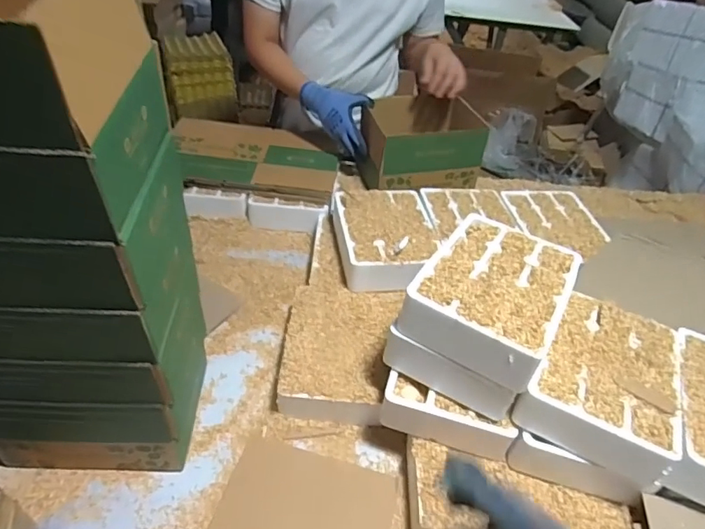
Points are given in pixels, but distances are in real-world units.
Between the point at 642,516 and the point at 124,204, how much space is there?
2.389 ft

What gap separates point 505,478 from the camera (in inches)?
26.70

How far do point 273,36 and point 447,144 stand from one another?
512mm

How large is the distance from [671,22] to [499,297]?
5.861 feet

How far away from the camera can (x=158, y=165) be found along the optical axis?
511 mm

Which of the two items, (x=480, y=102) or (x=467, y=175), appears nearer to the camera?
(x=467, y=175)

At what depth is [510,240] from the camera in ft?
2.415

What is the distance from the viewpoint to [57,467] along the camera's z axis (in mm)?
686

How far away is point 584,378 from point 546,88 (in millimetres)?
1982

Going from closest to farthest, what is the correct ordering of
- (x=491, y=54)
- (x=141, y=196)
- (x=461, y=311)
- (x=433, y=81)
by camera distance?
(x=141, y=196) → (x=461, y=311) → (x=433, y=81) → (x=491, y=54)

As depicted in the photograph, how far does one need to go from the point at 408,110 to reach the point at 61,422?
37.49 inches

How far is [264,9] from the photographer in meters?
1.173

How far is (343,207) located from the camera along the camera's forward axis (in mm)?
1001

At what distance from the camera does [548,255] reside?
28.12 inches

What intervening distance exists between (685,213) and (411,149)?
0.742m

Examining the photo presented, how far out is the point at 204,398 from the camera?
0.810m

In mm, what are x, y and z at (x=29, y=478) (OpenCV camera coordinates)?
(-452, 300, 688)

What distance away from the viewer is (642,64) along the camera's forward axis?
6.337 ft

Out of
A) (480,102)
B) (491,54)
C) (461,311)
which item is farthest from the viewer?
(491,54)

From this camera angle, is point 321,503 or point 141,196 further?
point 321,503

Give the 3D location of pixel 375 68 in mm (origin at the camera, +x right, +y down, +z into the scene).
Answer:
(59, -496, 1241)

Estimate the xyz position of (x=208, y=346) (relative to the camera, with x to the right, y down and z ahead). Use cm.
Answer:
(-26.0, 14.8, 88.9)

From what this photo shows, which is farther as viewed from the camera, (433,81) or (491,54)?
(491,54)
